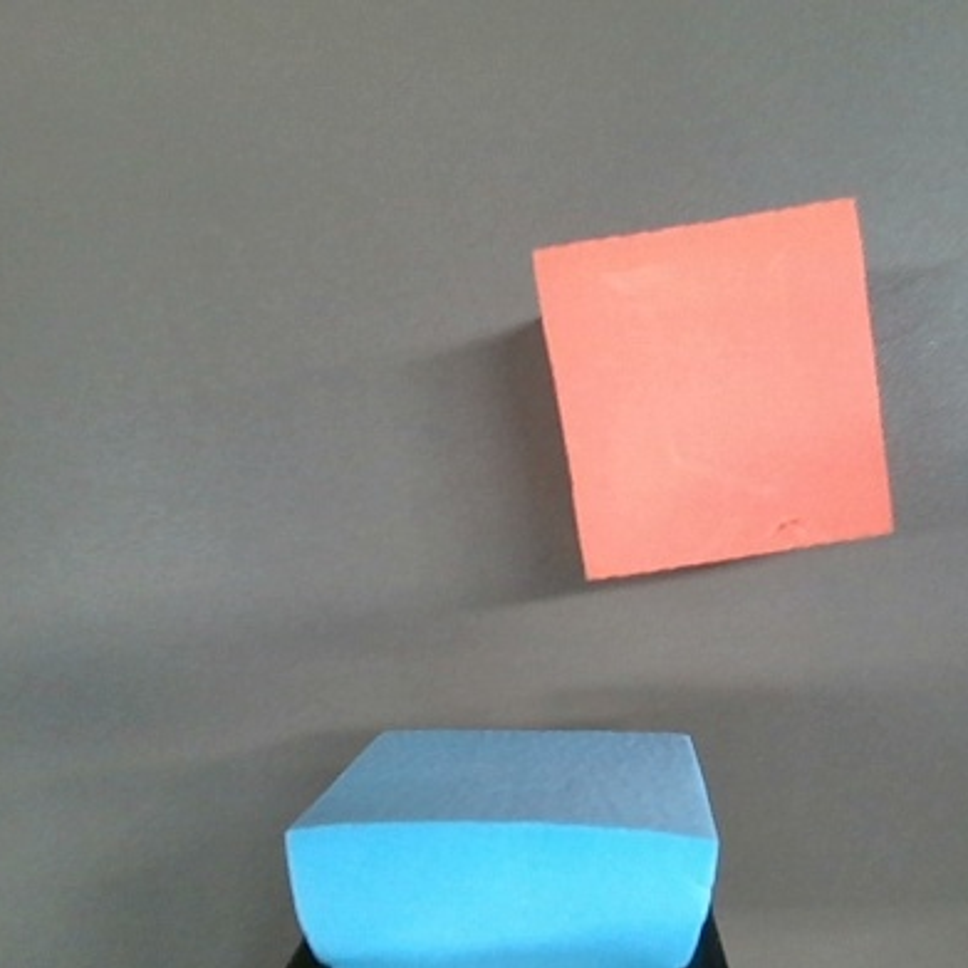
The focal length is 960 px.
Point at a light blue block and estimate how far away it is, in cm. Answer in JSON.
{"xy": [503, 867], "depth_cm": 13.3}
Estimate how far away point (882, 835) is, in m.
0.245
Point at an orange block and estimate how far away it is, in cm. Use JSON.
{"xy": [716, 389], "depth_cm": 17.7}
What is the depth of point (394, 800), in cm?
14.4
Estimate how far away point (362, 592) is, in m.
0.241
